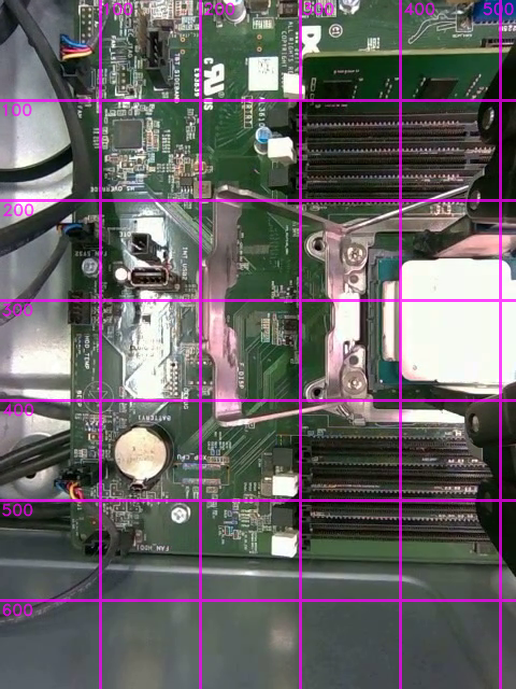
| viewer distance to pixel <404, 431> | 159 mm. |
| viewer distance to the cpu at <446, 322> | 147 mm. |
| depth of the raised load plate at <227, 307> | 164 mm. |
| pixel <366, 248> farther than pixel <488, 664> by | 45 mm. |
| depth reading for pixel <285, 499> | 160 mm. |
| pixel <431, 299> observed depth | 148 mm. |
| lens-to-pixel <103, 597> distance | 141 mm. |
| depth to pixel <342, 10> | 163 mm. |
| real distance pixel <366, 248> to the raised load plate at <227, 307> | 56 mm. |
